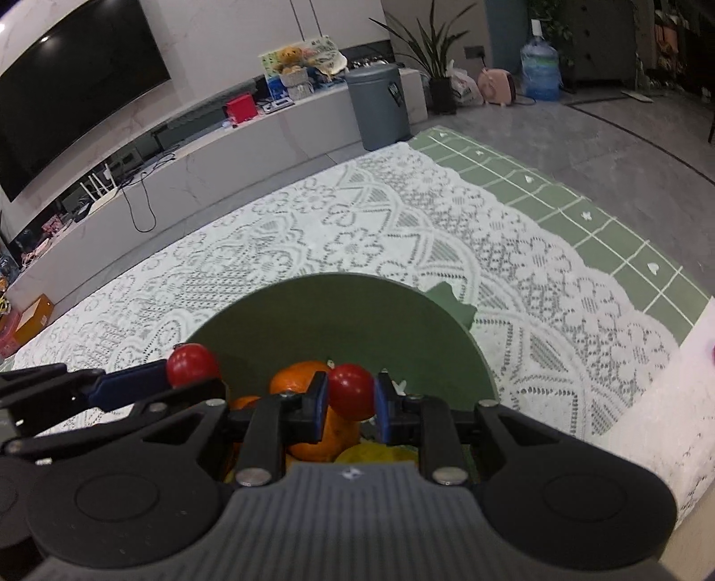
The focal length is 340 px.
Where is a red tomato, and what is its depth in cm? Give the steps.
Pixel: (351, 386)
Edges: (350, 363), (351, 420)
Size in the image = sqrt((351 - 350)^2 + (420 - 363)^2) = 57 px
Real size: about 2.5 cm
Distance = focal length * real size / size in the image = 340 * 2.5 / 57 = 14.9 cm
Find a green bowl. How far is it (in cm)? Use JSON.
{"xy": [376, 323], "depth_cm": 21.3}
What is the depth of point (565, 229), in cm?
29.5
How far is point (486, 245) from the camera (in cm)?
30.5
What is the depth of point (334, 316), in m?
0.22
